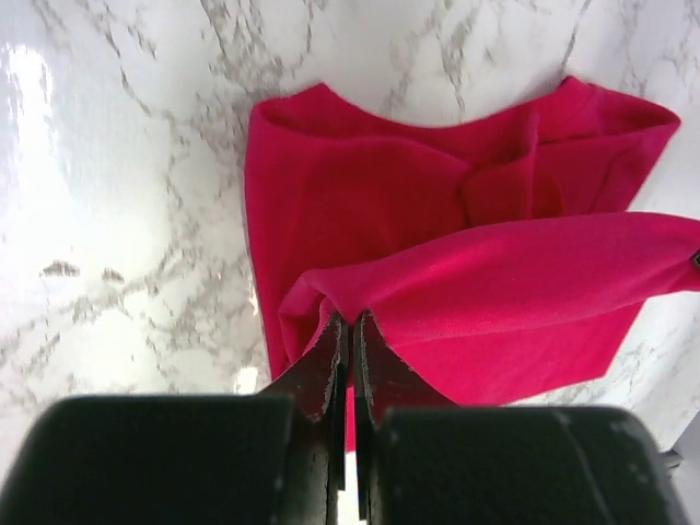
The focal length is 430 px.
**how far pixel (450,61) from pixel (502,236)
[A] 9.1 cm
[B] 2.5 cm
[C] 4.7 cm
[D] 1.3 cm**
[A]

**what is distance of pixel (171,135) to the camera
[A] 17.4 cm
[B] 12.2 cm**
[A]

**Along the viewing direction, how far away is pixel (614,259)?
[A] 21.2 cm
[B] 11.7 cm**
[A]

